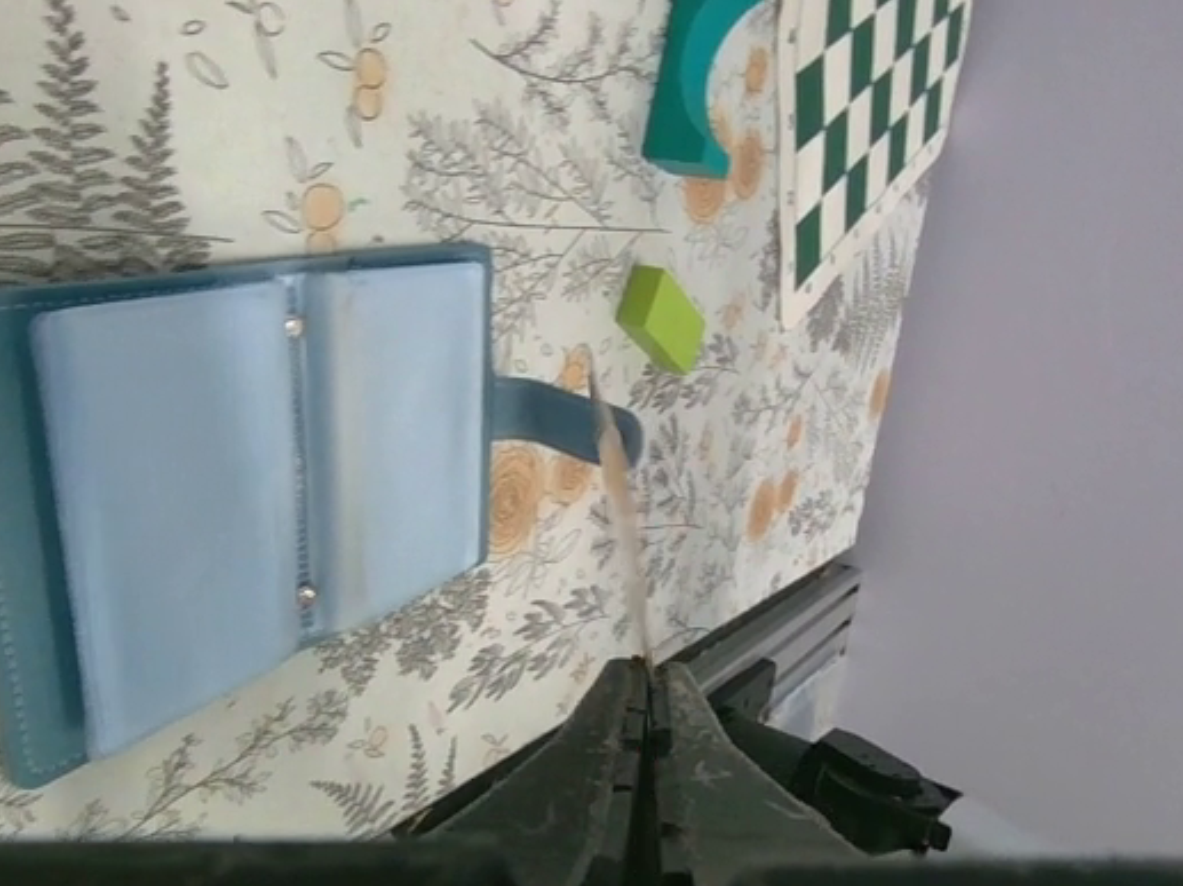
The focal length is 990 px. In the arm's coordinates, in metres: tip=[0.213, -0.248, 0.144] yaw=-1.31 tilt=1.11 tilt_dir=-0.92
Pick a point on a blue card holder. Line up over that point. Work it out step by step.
Blue card holder: at (227, 424)
Spot straight below the gripper: (123, 502)
Offset right in the picture ≈ 0.028 m
Offset up in the picture ≈ 0.006 m
Picture right, in the arm's axes = (cos(yaw), sin(yaw)) = (cos(-1.31), sin(-1.31)) = (0.258, -0.966)
Picture up, in the arm's axes = (-sin(yaw), cos(yaw)) = (0.966, 0.258)
Move = offset right × picture right + offset up × picture up = 0.028 × (0.258, -0.966) + 0.006 × (0.966, 0.258) = (0.013, -0.025) m
Goal = tip + move = (0.213, -0.248) + (0.013, -0.025) = (0.226, -0.273) m
Length of the move = √(0.013² + (-0.025)²) = 0.028 m
Already lined up (within 0.02 m)? 0.028 ≥ 0.02, so no
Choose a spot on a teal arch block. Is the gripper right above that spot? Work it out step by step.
Teal arch block: at (678, 145)
Spot straight below the gripper: (123, 502)
Offset right in the picture ≈ 0.235 m
Offset up in the picture ≈ 0.041 m
Picture right, in the arm's axes = (cos(yaw), sin(yaw)) = (cos(-1.31), sin(-1.31)) = (0.258, -0.966)
Picture up, in the arm's axes = (-sin(yaw), cos(yaw)) = (0.966, 0.258)
Move = offset right × picture right + offset up × picture up = 0.235 × (0.258, -0.966) + 0.041 × (0.966, 0.258) = (0.100, -0.216) m
Goal = tip + move = (0.213, -0.248) + (0.100, -0.216) = (0.313, -0.464) m
Length of the move = √(0.100² + (-0.216)²) = 0.238 m
Lined up (within 0.02 m)? 0.238 ≥ 0.02, so no
